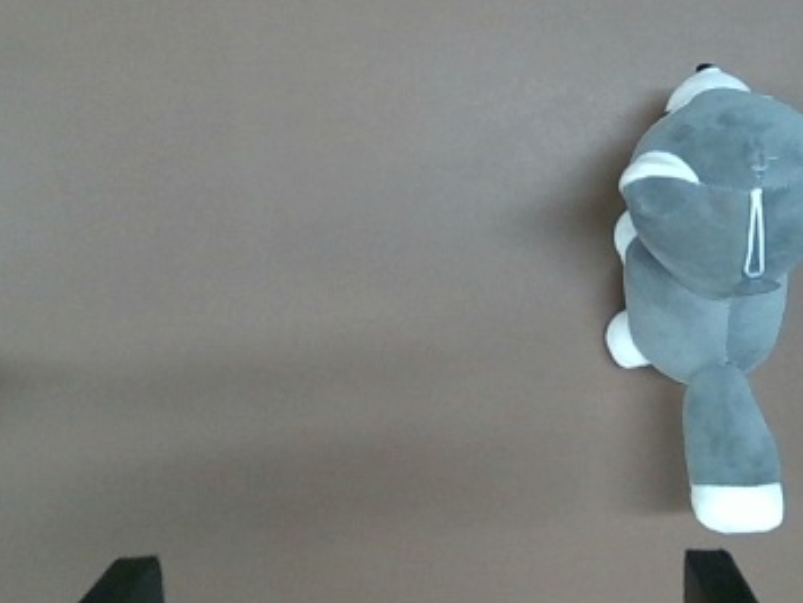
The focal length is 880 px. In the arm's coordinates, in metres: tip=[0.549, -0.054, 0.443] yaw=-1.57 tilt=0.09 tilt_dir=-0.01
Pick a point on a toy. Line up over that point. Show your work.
Toy: at (738, 183)
Going straight down, the gripper lands at: (461, 317)
Gap right in the image: about 0.147 m
Gap up in the image: about 0.083 m
Image right, in the arm's axes = (cos(yaw), sin(yaw)) = (cos(-1.57), sin(-1.57)) = (0.001, -1.000)
Image up, in the arm's axes = (-sin(yaw), cos(yaw)) = (1.000, 0.001)
Move = gap right * image right + gap up * image up = 0.147 * (0.001, -1.000) + 0.083 * (1.000, 0.001) = (0.083, -0.147) m
Target = tip + move = (0.549, -0.054) + (0.083, -0.147) = (0.632, -0.201) m
Length of the move = sqrt(0.083^2 + (-0.147)^2) = 0.169 m
Already lined up (within 0.02 m)? 0.169 >= 0.02, so no
